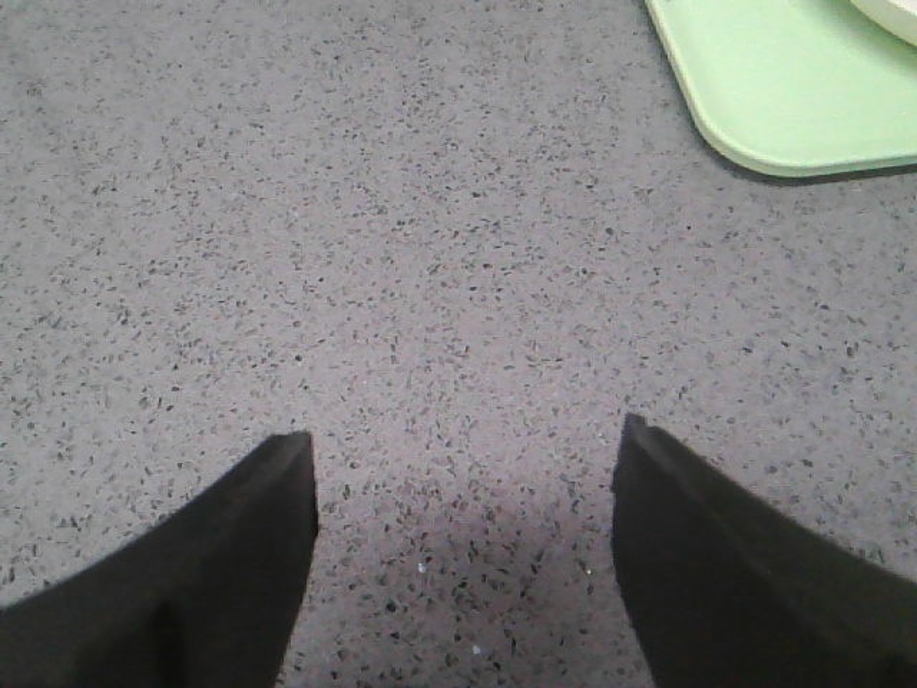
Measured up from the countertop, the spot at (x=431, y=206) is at 0.0 cm.
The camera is 21.5 cm above the countertop.
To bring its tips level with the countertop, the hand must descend 9.9 cm.
